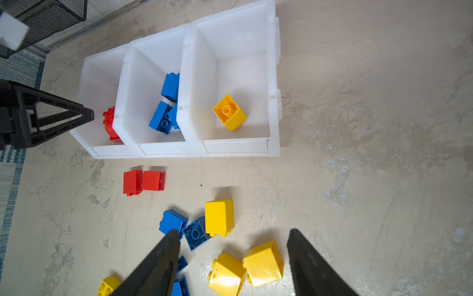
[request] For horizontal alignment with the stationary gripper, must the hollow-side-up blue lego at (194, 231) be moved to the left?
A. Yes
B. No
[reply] B
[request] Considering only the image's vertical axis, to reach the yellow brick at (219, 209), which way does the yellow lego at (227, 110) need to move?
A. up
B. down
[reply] B
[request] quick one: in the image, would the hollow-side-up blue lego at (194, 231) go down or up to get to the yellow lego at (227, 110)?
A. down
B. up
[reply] B
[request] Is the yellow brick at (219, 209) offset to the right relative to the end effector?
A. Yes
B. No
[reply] B
